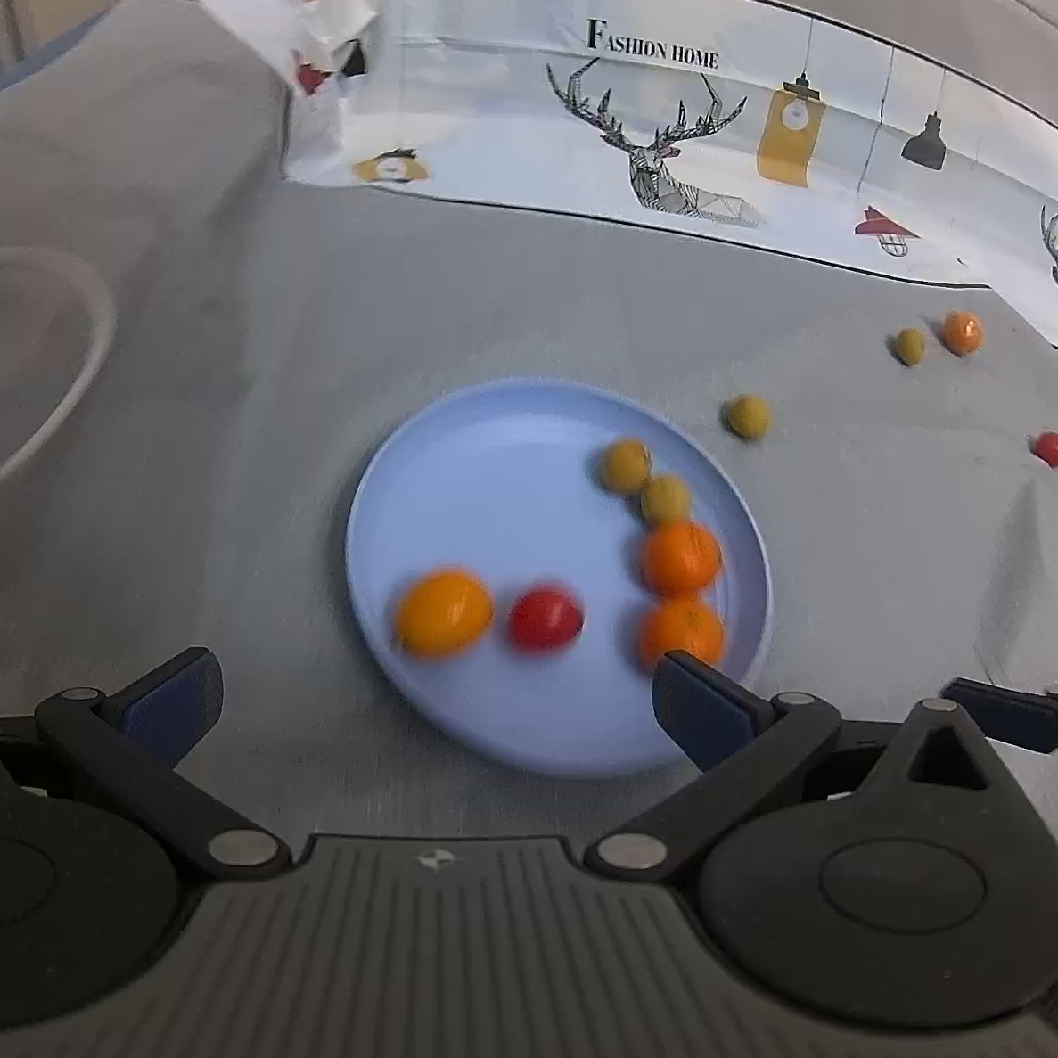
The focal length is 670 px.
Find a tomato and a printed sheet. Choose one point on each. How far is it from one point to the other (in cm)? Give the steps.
Tomato: at (546, 618), depth ≈ 26.1 cm
Printed sheet: at (640, 123), depth ≈ 52.9 cm
Difference in the image plane ≈ 42.0 cm
Depth difference = 52.9 − 26.1 = 26.8 cm
Total distance = √(difference in the image plane² + depth difference²) = √(42.0² + 26.8²) = 49.8 cm
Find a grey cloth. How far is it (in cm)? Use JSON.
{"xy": [194, 399], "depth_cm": 28.9}
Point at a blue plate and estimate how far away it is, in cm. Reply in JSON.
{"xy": [506, 471], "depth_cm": 32.2}
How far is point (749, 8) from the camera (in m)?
0.427
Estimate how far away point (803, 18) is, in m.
0.421
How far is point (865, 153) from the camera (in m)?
0.502
